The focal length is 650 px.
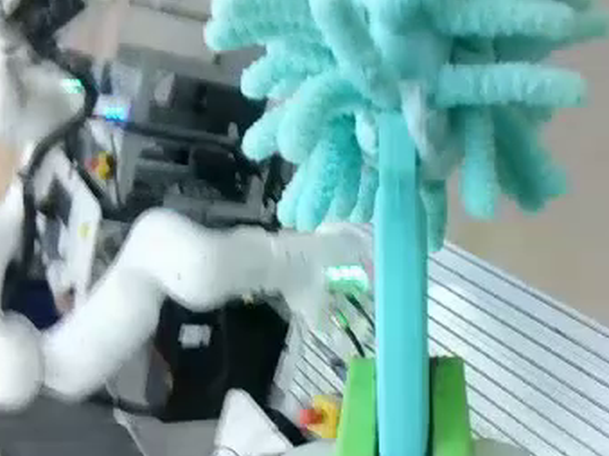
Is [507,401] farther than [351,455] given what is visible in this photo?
Yes

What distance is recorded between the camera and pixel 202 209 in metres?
2.708

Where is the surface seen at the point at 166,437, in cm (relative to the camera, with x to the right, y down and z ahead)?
(-87.6, 128.3, 382.1)

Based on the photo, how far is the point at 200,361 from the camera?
2520mm

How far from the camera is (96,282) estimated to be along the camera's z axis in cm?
260.2

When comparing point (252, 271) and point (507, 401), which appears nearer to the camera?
point (507, 401)

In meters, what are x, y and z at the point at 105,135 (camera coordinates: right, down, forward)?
(-0.802, -0.367, 2.501)

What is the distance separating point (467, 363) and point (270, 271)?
0.361 metres

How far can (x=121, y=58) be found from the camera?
8.638 feet

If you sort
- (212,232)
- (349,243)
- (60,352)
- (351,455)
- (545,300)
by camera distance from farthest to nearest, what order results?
1. (349,243)
2. (212,232)
3. (60,352)
4. (545,300)
5. (351,455)

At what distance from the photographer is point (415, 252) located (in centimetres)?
11.4

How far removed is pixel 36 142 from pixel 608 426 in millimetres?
930

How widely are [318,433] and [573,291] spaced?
2.119ft

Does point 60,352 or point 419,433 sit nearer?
point 419,433

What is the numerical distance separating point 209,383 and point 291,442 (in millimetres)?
1380

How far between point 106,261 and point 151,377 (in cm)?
53.0

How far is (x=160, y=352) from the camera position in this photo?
8.506 feet

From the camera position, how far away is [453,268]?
1020 millimetres

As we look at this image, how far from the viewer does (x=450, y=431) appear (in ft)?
0.361

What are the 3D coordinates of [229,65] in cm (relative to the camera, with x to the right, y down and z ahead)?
(-42.4, -88.8, 347.4)

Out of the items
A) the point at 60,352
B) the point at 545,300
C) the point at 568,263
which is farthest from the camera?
the point at 60,352

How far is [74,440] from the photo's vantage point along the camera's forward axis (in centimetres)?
439.8

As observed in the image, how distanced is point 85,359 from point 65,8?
523 millimetres
